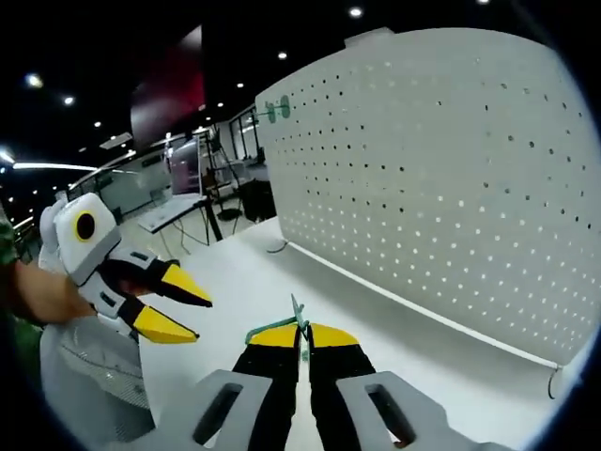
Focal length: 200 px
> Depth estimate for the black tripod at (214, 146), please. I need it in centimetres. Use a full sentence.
The distance between the camera and the black tripod at (214, 146) comes out to 268.1 centimetres.
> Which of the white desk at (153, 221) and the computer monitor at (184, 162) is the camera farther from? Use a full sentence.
Between the white desk at (153, 221) and the computer monitor at (184, 162), the more distant from the lens is the computer monitor.
